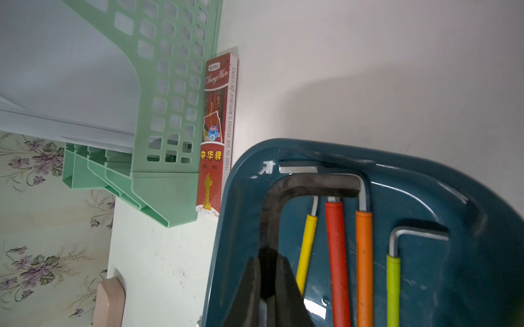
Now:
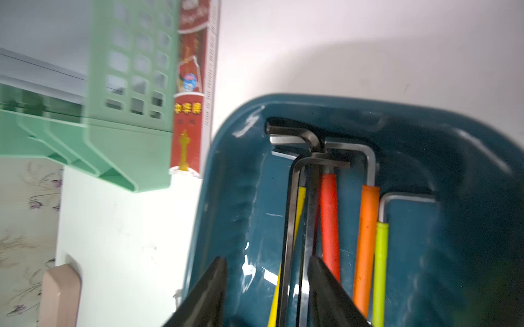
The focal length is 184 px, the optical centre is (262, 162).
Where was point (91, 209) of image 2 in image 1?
[135, 232]
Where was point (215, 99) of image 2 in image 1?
[233, 146]
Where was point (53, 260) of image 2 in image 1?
[105, 271]
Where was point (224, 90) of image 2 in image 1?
[242, 139]
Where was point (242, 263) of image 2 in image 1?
hidden
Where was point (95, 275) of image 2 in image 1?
[136, 291]
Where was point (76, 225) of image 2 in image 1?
[123, 244]
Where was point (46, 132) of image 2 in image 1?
[105, 173]
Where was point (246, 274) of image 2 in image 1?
hidden
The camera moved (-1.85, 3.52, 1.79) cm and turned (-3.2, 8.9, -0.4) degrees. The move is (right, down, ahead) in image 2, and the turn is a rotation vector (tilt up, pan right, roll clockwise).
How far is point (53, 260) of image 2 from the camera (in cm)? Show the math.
In image 1: (105, 271)
Lens distortion: small, but non-square pixels can throw off triangulation
Depth ≈ 42.5 cm
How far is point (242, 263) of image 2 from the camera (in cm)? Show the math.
In image 1: hidden, so can't triangulate
Depth ≈ 19.1 cm
